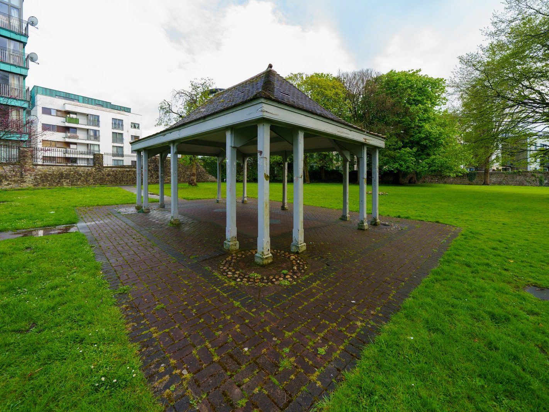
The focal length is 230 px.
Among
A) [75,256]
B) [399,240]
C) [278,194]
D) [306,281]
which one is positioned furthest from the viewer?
[278,194]

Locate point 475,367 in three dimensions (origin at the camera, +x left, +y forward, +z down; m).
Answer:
(-1.96, 2.27, 1.57)

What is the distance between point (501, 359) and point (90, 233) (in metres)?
8.99

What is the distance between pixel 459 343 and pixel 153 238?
6819mm

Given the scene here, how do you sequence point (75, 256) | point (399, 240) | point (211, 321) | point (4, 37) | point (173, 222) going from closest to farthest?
point (211, 321), point (75, 256), point (399, 240), point (173, 222), point (4, 37)

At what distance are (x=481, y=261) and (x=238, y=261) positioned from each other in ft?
17.5

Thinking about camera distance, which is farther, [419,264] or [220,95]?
[220,95]

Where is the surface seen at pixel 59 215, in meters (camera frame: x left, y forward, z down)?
(8.32, 9.02, 0.36)

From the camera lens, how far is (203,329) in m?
2.84

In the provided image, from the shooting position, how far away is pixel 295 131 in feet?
17.7

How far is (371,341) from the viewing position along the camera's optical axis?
2.67 m

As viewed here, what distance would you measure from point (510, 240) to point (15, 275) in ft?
38.3

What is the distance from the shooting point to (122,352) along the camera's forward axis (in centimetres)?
239

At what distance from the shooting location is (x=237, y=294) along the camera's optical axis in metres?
3.70

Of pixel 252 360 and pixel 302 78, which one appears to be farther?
pixel 302 78

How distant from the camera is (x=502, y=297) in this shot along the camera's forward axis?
11.9 feet

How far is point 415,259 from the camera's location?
211 inches

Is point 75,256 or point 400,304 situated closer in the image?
point 400,304

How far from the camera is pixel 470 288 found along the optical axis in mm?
3896

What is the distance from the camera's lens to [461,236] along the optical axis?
725 centimetres

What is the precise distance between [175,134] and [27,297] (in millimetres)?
5775

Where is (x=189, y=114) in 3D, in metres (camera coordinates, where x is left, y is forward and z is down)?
(3.24, 8.91, -3.48)

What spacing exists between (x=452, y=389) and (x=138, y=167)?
41.1 feet
